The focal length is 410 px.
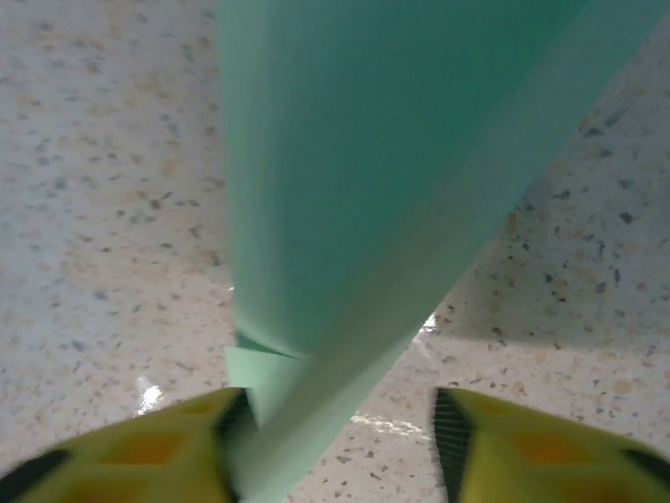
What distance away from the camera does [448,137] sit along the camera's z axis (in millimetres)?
84

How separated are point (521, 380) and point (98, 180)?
12.4 cm

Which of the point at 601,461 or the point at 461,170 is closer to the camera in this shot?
the point at 601,461

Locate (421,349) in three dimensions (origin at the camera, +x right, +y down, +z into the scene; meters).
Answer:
(0.023, 0.025, 0.109)

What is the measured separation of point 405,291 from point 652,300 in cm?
5.5

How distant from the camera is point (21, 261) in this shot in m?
0.13

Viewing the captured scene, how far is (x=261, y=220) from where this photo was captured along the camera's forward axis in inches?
4.03

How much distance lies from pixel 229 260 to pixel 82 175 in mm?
46

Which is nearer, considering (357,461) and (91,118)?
(91,118)

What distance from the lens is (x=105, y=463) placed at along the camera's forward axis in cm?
6.1

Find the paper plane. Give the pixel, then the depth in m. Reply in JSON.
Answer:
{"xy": [356, 189], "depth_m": 0.093}

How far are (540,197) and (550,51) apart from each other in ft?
0.09

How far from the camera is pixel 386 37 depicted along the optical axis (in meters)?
0.08

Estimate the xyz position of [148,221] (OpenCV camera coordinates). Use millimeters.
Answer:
(-51, -9, 111)

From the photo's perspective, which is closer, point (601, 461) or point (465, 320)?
point (601, 461)

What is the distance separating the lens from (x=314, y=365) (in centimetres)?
11.6

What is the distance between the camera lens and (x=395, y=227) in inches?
3.73

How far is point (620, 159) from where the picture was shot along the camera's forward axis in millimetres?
80
